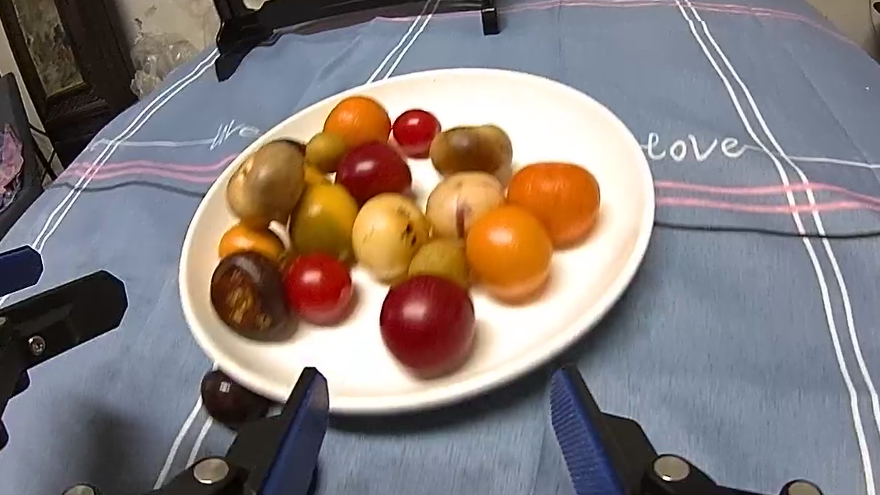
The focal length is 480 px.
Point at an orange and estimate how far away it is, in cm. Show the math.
Location: (558, 191)
Edge pixels: (527, 166), (592, 228)
Span in the image = √((592 − 527)² + (228 − 166)²) = 90 px
True span ≈ 4.2 cm
Depth = focal length × true span ÷ span in the image = 480 × 4.2 ÷ 90 = 22.4 cm
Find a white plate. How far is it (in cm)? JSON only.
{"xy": [550, 121], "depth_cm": 28.9}
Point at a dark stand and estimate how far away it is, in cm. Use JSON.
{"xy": [243, 26], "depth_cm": 55.6}
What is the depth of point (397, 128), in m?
0.29
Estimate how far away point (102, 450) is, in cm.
19.3
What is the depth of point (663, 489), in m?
0.07
